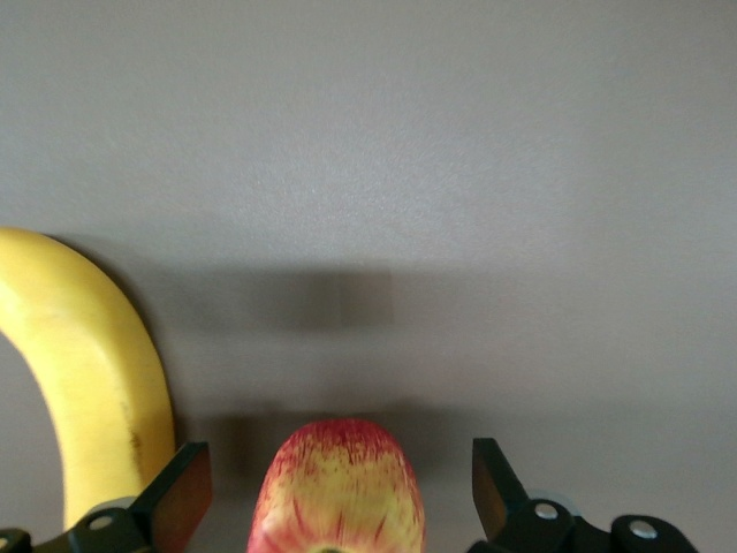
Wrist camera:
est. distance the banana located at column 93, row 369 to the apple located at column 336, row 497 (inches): 4.1
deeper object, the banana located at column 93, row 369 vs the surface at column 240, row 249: surface at column 240, row 249
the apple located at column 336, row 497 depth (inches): 6.2
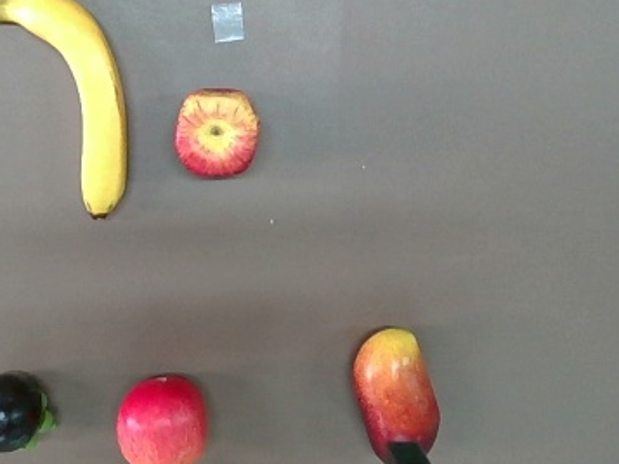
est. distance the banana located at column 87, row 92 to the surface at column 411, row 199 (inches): 11.0
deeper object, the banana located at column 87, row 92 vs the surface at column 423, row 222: surface at column 423, row 222
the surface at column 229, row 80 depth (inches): 21.4
